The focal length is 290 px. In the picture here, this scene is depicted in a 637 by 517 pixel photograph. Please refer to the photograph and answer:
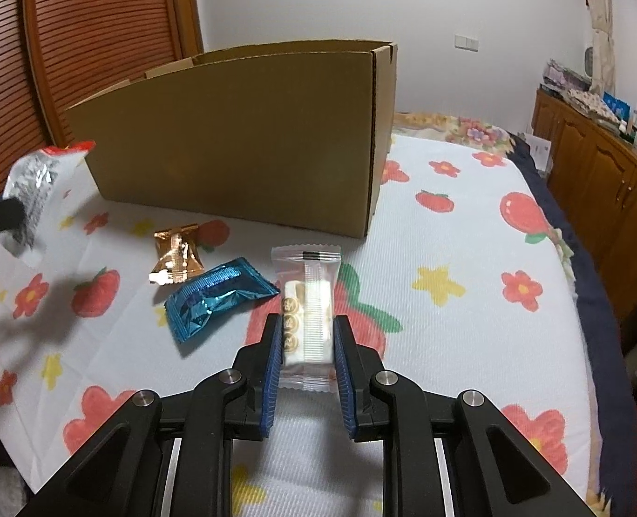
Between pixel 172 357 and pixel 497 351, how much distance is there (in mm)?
178

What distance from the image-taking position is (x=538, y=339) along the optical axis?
12.9cm

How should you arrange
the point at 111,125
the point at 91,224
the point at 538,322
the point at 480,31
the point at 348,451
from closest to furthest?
1. the point at 348,451
2. the point at 538,322
3. the point at 111,125
4. the point at 91,224
5. the point at 480,31

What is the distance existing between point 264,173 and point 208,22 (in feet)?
7.838

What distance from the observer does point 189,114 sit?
6.15 inches

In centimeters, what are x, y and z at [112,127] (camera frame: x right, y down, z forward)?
(-17.5, -11.1, 17.9)

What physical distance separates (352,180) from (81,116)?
10.21 inches

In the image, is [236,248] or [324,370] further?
[236,248]

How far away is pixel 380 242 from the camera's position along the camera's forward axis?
0.194 m

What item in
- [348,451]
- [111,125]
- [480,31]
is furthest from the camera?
[480,31]

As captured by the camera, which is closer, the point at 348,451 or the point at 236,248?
the point at 348,451

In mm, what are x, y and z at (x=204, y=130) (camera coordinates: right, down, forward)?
(-75, -84, 164)

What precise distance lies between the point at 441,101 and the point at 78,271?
85.15 inches

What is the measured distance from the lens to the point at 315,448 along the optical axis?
104mm

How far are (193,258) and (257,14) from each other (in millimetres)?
2213

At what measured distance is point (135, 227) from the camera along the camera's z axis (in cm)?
22.1

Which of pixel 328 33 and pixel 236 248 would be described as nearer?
pixel 236 248

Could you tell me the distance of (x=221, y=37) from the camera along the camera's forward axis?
1642 mm

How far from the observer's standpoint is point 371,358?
0.093 metres

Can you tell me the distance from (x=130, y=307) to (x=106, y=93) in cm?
17.1

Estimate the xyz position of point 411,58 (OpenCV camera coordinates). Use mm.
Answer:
(650, -1339, 1519)

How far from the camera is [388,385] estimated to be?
0.249ft

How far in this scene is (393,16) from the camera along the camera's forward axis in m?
1.327
